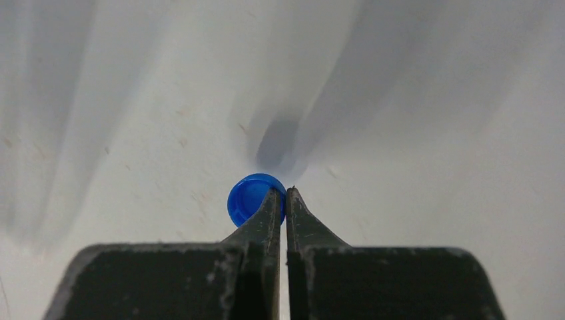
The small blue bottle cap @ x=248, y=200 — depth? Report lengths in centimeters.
Around 14.4 cm.

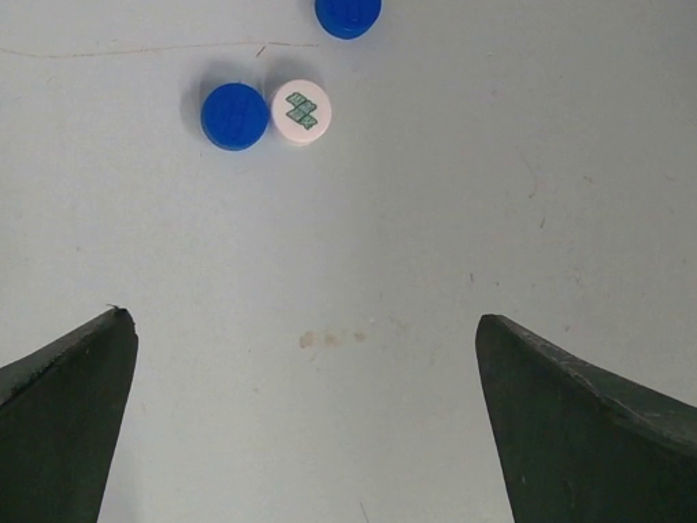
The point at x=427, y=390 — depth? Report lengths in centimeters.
Around 32.1 cm.

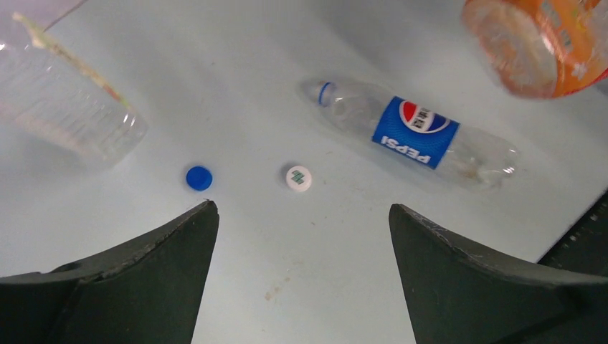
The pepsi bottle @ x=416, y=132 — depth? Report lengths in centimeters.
Around 32.1 cm.

